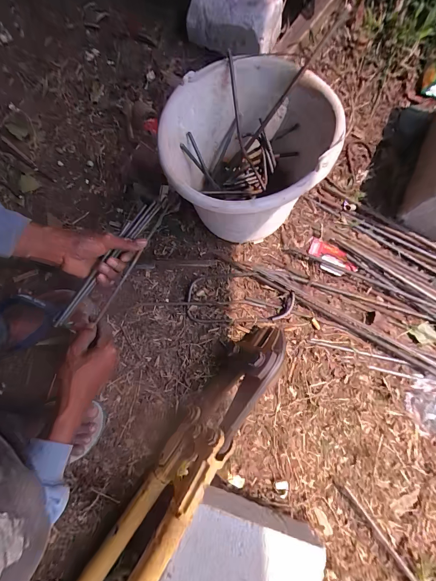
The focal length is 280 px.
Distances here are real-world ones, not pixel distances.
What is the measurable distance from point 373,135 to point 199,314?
0.554 m

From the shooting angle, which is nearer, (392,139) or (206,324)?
(206,324)

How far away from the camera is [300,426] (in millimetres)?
482

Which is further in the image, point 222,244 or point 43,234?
point 222,244

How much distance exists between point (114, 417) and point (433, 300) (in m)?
0.619

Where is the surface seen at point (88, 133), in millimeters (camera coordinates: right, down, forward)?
(-290, -350, 640)

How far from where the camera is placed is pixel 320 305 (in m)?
0.533

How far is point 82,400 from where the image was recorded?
0.367m

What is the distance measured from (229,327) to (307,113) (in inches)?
15.35

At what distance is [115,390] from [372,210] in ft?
2.007

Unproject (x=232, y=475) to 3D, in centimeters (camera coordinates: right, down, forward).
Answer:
(2.4, 30.8, 46.6)

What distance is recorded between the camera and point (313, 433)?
479 mm

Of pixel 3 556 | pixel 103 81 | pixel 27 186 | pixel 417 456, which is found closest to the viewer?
pixel 3 556

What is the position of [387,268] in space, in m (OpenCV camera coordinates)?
(0.332, -0.042, 0.563)

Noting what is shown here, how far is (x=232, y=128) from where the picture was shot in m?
0.527

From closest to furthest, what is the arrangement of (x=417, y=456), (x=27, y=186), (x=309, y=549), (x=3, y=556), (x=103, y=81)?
(x=3, y=556), (x=309, y=549), (x=417, y=456), (x=27, y=186), (x=103, y=81)

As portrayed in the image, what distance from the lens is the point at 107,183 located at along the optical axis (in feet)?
2.003

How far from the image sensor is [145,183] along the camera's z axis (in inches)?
22.89

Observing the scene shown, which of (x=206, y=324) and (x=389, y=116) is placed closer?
(x=206, y=324)

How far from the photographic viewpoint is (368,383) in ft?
1.646

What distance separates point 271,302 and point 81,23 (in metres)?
0.785

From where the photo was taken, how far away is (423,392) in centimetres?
49.5

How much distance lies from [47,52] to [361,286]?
2.823 ft
